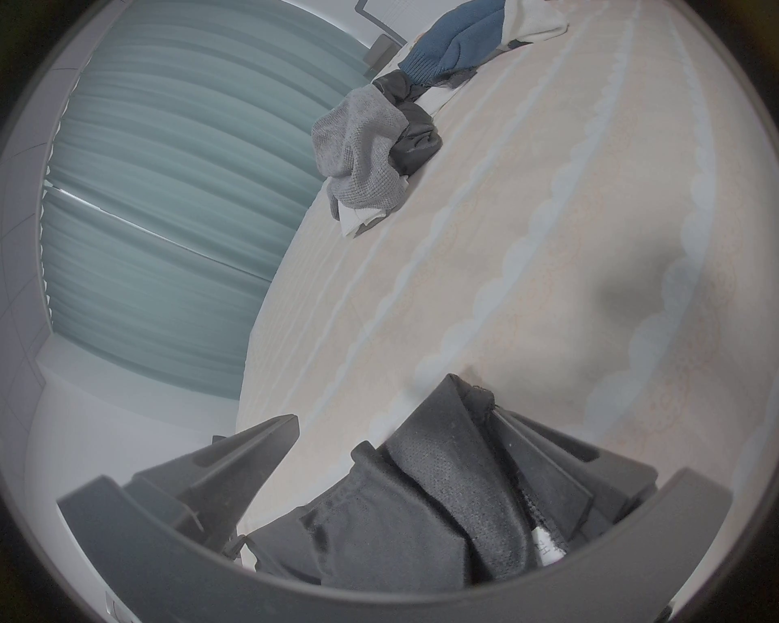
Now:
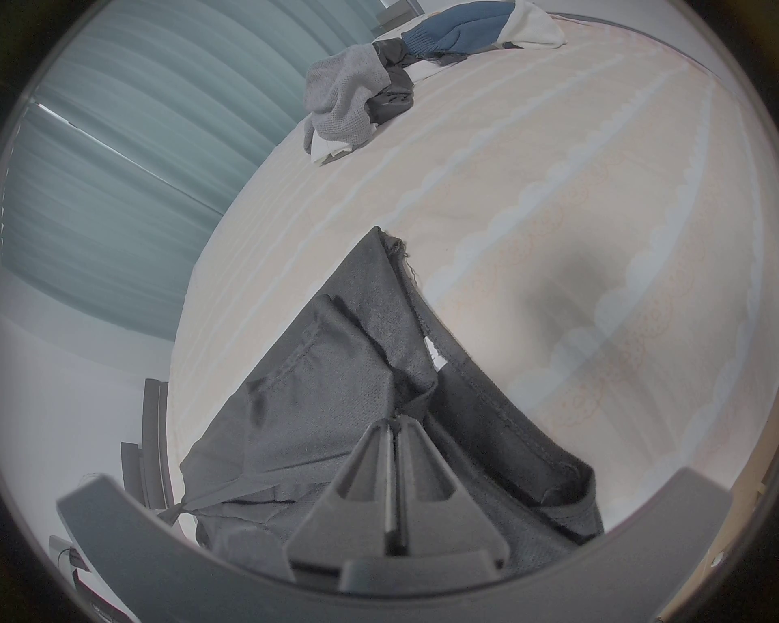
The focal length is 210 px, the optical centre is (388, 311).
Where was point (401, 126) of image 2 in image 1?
[440, 174]
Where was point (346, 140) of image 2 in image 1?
[377, 206]
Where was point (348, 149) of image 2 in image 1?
[382, 214]
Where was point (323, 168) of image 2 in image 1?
[358, 240]
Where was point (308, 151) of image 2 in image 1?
[338, 219]
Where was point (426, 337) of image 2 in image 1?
[542, 527]
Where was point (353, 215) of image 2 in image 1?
[411, 319]
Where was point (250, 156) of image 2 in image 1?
[285, 221]
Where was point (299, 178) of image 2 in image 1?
[334, 252]
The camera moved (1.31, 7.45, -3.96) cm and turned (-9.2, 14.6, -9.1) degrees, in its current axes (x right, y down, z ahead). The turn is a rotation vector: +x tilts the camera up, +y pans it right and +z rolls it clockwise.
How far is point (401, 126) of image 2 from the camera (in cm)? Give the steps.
Same point in image 1: (440, 174)
Lens distortion: too large to triangulate
Depth ~ 21.3 cm
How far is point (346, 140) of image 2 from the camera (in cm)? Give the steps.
Same point in image 1: (377, 206)
Lens distortion: too large to triangulate
Depth ~ 23.3 cm
